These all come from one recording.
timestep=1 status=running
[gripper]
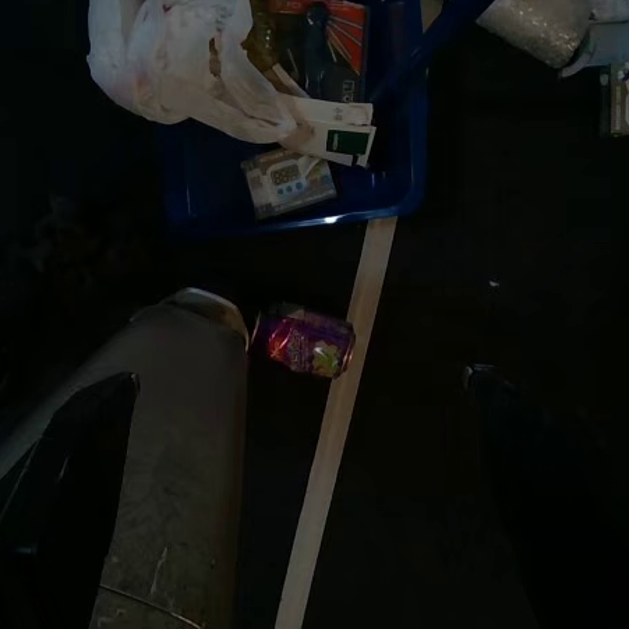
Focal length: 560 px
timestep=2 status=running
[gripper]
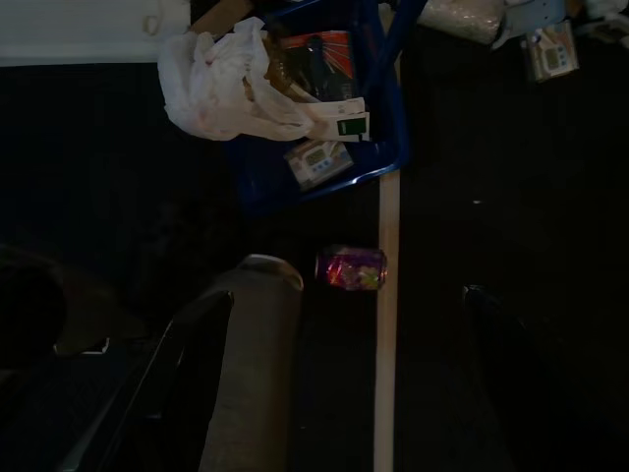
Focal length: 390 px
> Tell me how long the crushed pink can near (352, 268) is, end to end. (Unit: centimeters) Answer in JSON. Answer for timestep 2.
{"result_cm": 10.6}
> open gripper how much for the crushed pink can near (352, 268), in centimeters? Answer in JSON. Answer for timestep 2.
{"result_cm": 6.7}
